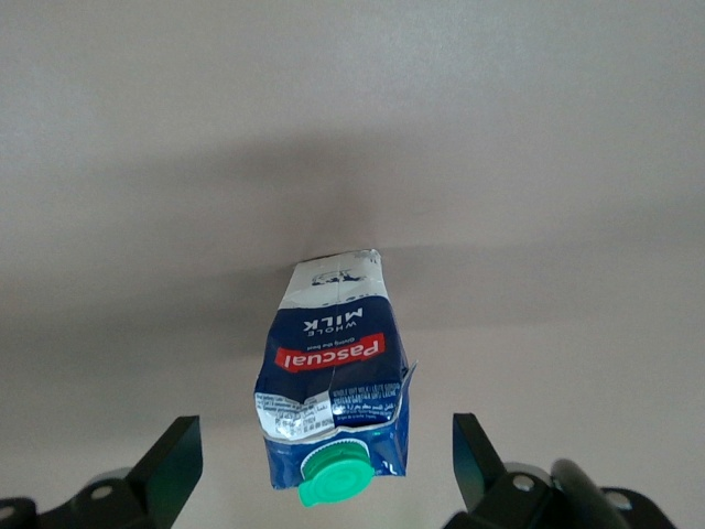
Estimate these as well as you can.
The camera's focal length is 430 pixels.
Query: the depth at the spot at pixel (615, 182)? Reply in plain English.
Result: Maybe 340 mm.
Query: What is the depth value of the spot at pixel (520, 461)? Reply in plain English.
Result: Around 450 mm.
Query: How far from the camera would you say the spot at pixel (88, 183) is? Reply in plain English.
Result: It's about 345 mm away.
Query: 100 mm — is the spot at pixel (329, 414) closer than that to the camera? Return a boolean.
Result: false
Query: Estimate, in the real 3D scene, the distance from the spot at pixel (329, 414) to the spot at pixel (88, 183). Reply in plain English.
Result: The distance is about 295 mm.
